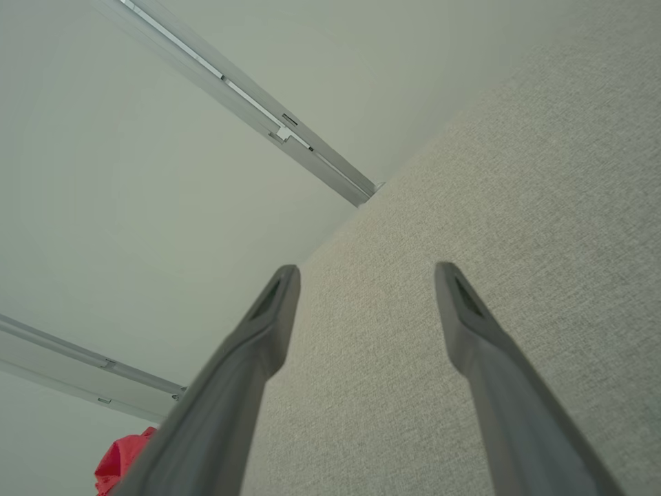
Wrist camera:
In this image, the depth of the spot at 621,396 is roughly 5.4 inches.
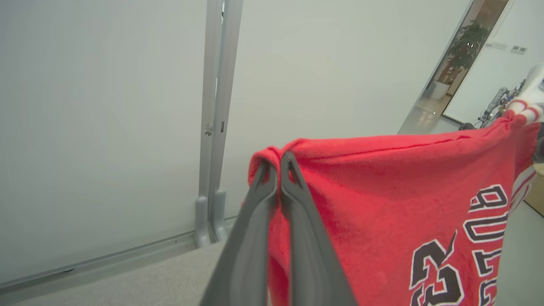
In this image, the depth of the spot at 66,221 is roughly 19.0 inches.
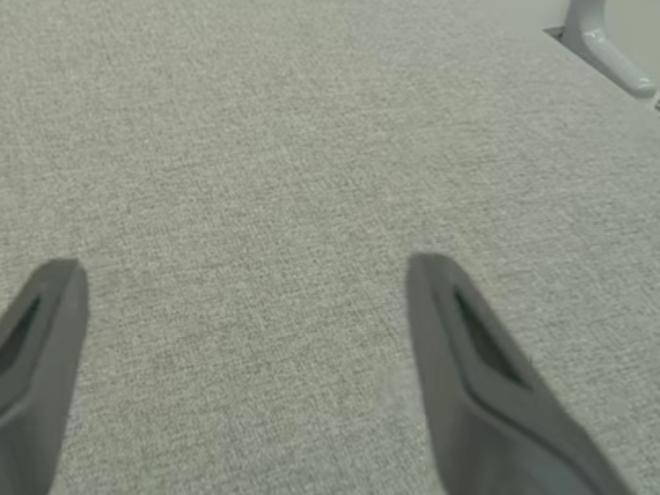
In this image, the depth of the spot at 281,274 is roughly 9.8 inches.
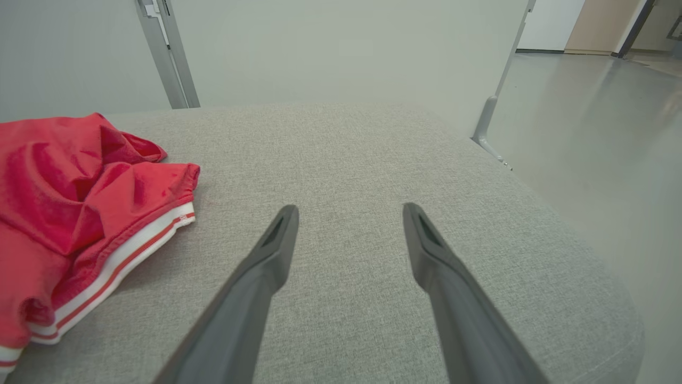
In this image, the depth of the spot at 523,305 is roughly 7.6 inches.
